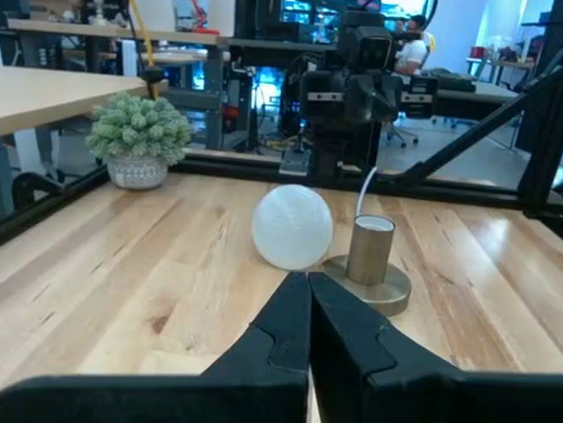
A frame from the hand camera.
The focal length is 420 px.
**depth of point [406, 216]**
665 millimeters

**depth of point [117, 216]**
579 millimeters

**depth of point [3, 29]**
2920 millimeters

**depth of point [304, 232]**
461 millimeters

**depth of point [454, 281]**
481 millimeters

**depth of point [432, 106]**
578 millimeters

